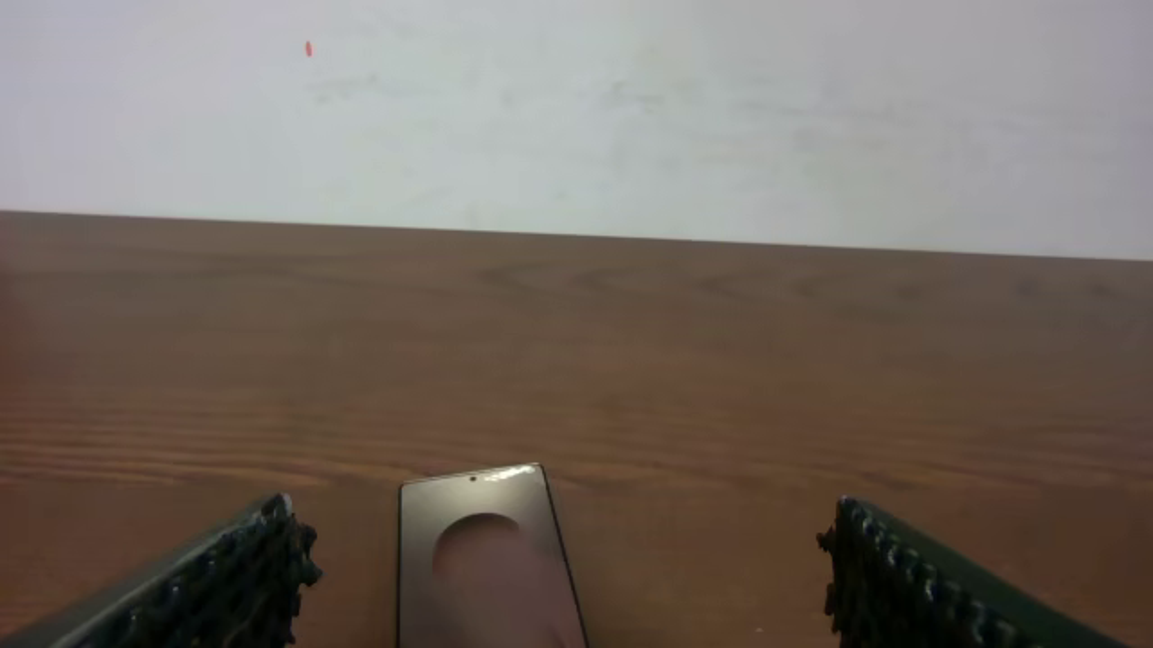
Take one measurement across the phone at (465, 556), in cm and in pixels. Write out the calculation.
True span ~ 7.8 cm
Edge pixels: (399, 556), (564, 556)
Span in pixels = 564 - 399 = 165 px
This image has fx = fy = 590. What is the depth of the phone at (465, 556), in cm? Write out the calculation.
Distance from the camera = focal length * true span / span in pixels = 590 * 7.8 / 165 = 27.9 cm
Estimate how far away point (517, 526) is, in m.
0.292
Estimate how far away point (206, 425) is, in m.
0.336
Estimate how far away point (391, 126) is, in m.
0.556
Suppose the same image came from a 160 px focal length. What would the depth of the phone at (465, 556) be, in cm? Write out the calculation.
Distance from the camera = focal length * true span / span in pixels = 160 * 7.8 / 165 = 7.6 cm
